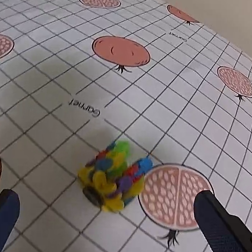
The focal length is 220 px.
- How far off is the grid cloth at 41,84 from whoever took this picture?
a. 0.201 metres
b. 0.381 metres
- a
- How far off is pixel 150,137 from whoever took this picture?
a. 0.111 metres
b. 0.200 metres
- b
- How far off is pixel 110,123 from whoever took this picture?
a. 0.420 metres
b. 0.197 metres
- b
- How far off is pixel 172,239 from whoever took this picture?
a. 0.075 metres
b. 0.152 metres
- b
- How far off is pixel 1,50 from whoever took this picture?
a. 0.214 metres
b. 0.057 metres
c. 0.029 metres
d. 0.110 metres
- a
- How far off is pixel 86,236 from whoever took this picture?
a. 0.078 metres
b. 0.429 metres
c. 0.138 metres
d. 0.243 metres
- c
